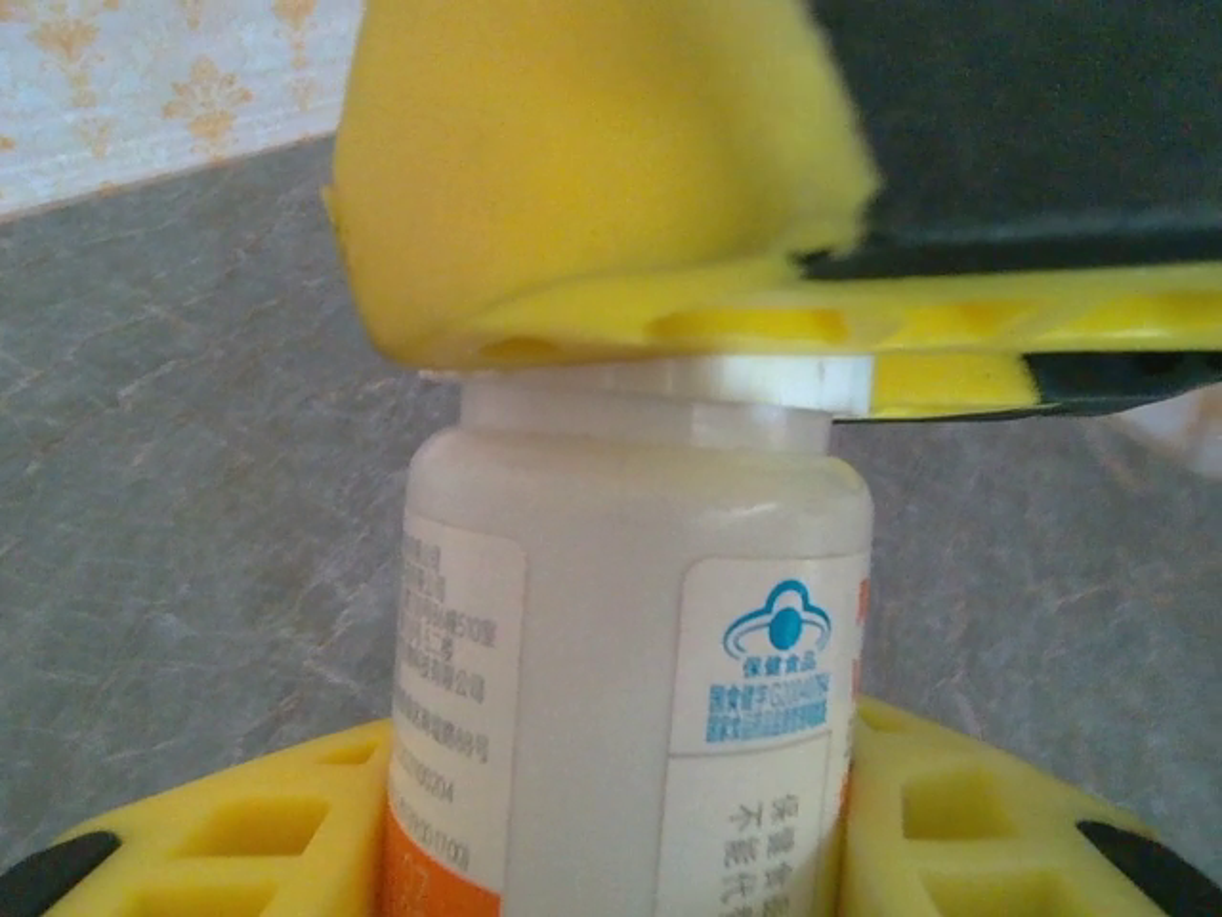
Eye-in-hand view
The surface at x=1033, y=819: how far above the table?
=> 22.9 centimetres
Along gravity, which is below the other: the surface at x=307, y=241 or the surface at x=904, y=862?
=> the surface at x=307, y=241
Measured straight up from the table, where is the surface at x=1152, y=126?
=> 27.6 centimetres
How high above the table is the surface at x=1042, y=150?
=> 27.4 centimetres
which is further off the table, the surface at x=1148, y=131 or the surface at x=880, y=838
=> the surface at x=1148, y=131
